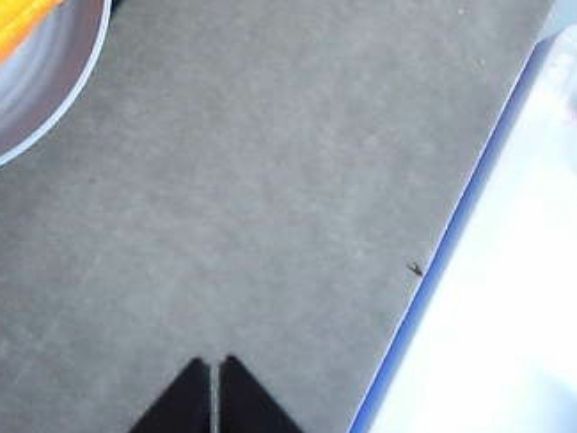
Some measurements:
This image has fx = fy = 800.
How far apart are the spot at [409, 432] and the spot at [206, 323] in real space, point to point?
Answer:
Approximately 11.6 centimetres.
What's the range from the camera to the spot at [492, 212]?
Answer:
Approximately 45.0 centimetres.
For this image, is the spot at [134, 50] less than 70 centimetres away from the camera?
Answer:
Yes.
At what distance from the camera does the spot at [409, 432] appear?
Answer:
Approximately 40.5 centimetres.
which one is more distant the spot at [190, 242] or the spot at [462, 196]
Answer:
The spot at [462, 196].
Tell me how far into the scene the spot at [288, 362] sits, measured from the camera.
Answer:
Approximately 38.5 centimetres.
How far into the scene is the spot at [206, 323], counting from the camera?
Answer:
Approximately 37.1 centimetres.
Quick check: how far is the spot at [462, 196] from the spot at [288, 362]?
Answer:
Approximately 13.7 centimetres.
